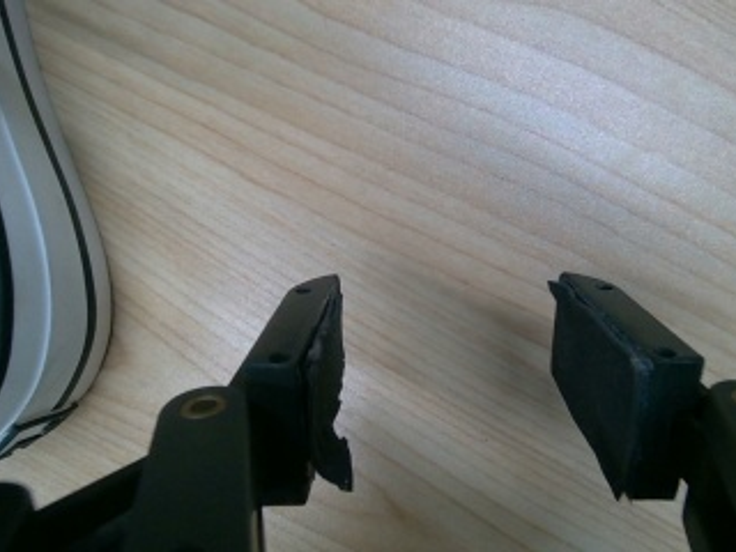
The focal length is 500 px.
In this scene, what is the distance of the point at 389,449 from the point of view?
12.4cm

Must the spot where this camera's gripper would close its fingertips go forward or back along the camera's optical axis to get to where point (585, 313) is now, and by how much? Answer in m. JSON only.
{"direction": "back", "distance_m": 0.032}

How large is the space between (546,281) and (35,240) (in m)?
0.111

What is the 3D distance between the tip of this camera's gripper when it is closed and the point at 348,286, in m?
0.027

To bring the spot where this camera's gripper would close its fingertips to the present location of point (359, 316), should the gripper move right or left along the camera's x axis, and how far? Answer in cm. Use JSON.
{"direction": "left", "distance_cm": 2.0}

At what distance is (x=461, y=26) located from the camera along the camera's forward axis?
0.392 ft

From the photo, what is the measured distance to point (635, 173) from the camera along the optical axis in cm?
11.5

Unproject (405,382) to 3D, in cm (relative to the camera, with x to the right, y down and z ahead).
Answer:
(1.0, 2.6, 12.3)

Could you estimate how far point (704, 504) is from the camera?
62 millimetres

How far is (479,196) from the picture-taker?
120 millimetres

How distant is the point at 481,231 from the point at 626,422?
2.45 inches

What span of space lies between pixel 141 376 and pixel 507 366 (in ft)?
0.301

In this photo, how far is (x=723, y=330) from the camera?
0.373 ft

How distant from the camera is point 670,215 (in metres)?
0.115

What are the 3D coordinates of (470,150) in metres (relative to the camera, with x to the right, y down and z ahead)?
(0.025, -0.031, 0.120)

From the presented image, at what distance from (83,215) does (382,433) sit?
89mm

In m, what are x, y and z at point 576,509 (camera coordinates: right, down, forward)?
(0.051, 0.058, 0.119)

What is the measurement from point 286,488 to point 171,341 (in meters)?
0.071

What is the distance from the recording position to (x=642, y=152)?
11.5cm

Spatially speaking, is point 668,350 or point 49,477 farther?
point 49,477

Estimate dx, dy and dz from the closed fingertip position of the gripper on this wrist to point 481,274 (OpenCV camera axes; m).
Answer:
(0.010, -0.007, 0.009)

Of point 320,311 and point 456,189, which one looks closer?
point 320,311

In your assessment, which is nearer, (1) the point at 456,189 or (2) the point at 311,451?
(2) the point at 311,451

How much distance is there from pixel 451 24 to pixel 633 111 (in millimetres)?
49

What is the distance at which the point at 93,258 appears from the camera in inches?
4.83
